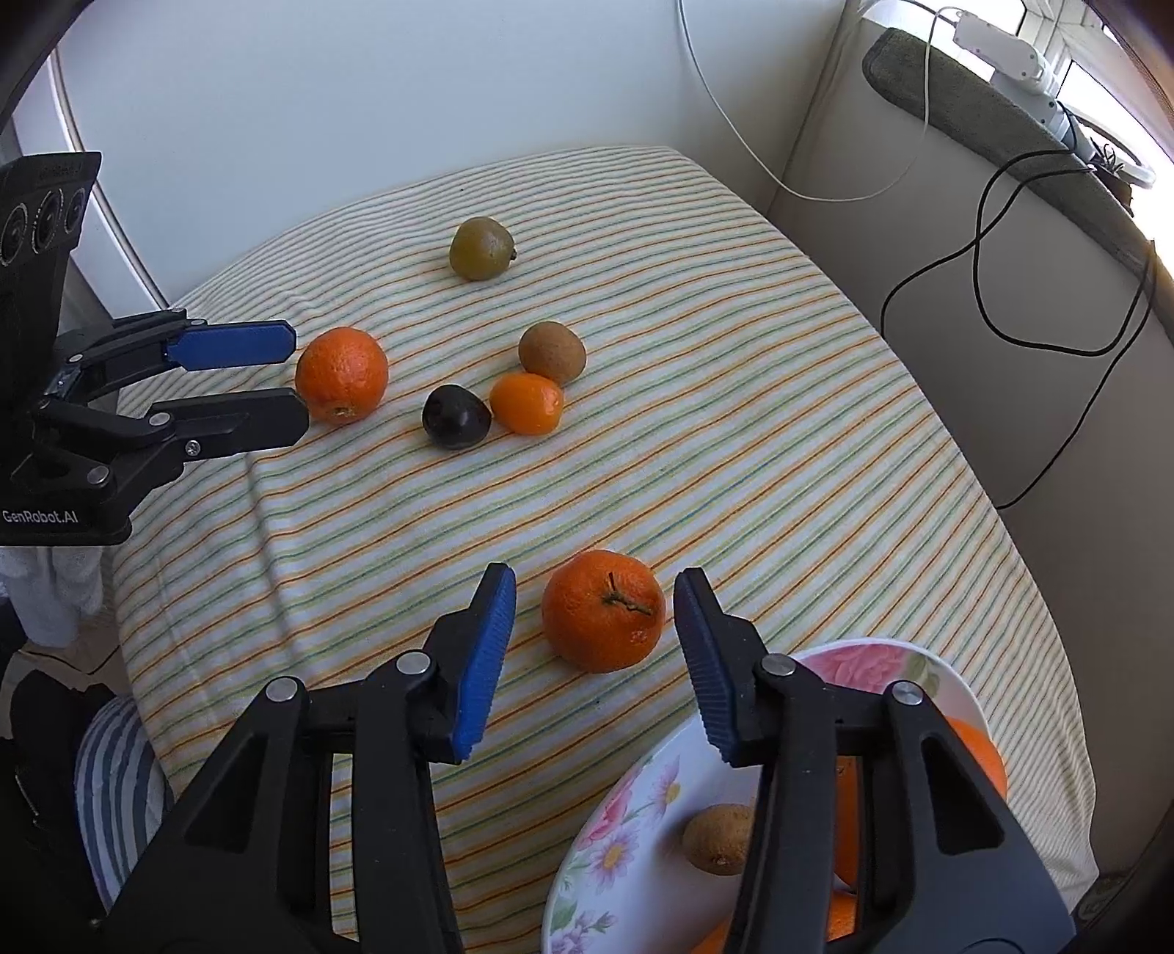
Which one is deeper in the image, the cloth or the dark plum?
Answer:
The cloth.
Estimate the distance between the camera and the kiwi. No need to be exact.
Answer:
9cm.
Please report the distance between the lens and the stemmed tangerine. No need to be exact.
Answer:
12cm.
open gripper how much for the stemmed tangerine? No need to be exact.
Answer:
4cm.
